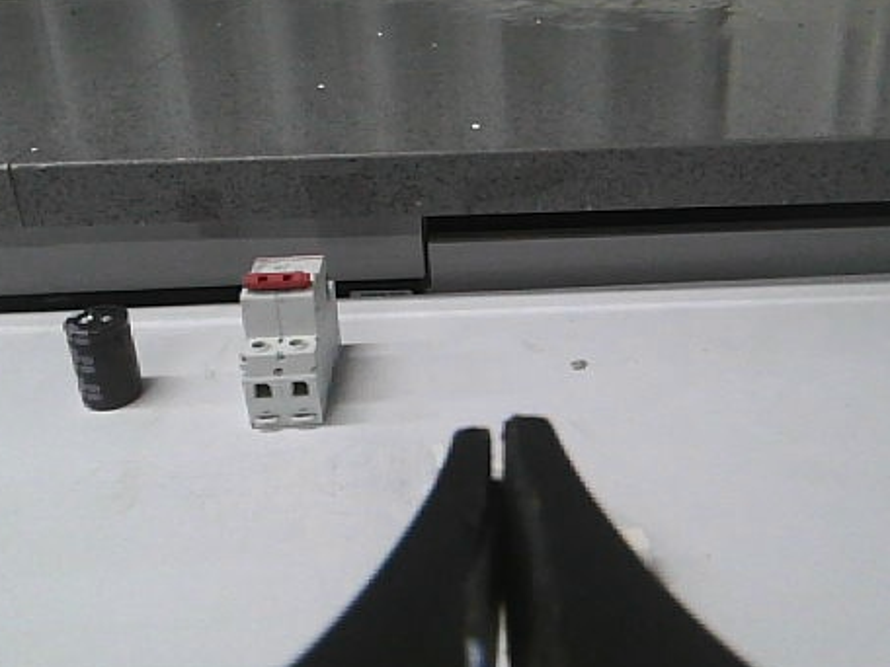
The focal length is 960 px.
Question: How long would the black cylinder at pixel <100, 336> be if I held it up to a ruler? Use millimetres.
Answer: about 52 mm

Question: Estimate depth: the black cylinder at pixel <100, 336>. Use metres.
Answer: about 0.470 m

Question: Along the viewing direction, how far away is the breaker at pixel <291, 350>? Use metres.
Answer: about 0.454 m

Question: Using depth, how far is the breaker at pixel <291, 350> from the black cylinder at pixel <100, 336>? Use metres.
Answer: about 0.097 m

